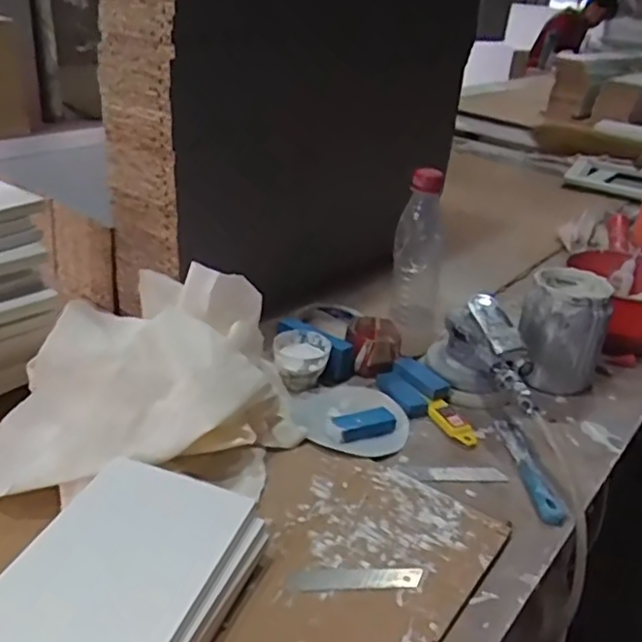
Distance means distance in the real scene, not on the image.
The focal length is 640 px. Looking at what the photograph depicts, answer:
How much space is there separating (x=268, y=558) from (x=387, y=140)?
870mm

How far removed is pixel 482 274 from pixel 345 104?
384mm

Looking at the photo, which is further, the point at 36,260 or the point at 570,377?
the point at 570,377

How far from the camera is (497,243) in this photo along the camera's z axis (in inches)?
46.68

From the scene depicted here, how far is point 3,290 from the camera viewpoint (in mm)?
582

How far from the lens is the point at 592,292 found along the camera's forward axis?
0.744 m

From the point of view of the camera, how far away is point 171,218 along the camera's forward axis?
681 millimetres

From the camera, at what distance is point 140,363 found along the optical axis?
0.537 meters

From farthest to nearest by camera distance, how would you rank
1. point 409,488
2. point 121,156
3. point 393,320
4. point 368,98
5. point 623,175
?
point 623,175, point 368,98, point 393,320, point 121,156, point 409,488

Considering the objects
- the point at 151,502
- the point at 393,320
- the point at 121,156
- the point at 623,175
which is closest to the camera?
the point at 151,502

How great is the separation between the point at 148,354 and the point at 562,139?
1798 mm

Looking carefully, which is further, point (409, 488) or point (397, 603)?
point (409, 488)

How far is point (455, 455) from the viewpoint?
62.7cm

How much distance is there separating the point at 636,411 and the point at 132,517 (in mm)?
560

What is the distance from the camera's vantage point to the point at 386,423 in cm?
64.4

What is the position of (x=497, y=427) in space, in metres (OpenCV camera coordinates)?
(0.185, 0.111, 0.668)

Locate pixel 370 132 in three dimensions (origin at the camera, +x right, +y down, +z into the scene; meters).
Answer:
(0.089, -0.338, 1.139)

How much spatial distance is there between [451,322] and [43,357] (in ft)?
1.362

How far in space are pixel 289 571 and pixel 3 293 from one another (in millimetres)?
358

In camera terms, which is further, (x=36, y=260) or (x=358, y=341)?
(x=358, y=341)

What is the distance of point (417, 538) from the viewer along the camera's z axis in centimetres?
51.2

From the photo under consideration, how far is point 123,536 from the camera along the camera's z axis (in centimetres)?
46.2

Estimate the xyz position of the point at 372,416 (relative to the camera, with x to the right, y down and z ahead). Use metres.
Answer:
(0.052, 0.096, 0.643)
